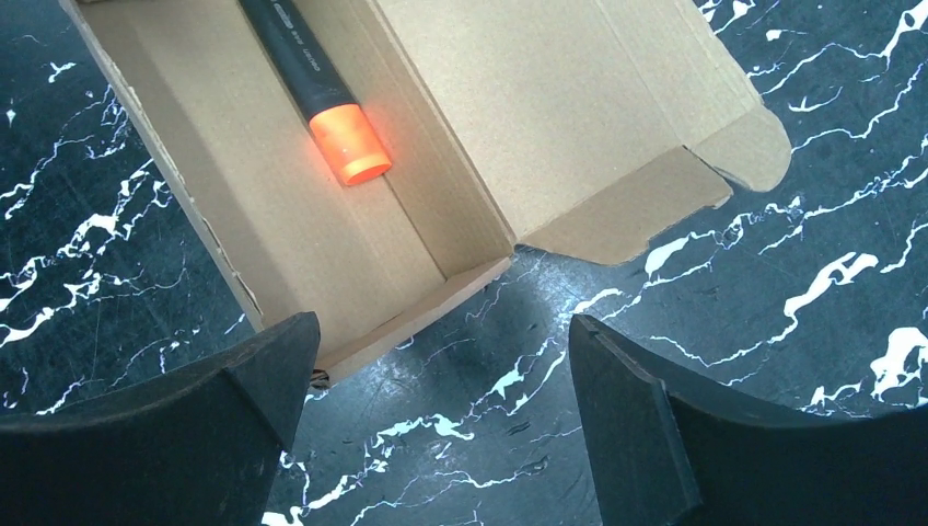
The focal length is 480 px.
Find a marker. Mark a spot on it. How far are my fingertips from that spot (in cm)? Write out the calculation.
Where the fingertips would meet: at (439, 324), depth ≈ 14.9 cm
Marker: at (346, 139), depth ≈ 21.6 cm
Ahead = object depth - fingertip depth = 21.6 - 14.9 = 6.7 cm
Right of the fingertips ≈ -4.6 cm
Down from the fingertips ≈ -7.6 cm
Distance = √(ahead² + right² + down²) = √(6.7² + (-4.6)² + (-7.6)²) = 11.1 cm
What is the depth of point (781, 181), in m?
0.235
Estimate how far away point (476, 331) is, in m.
0.240
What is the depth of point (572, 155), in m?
0.225
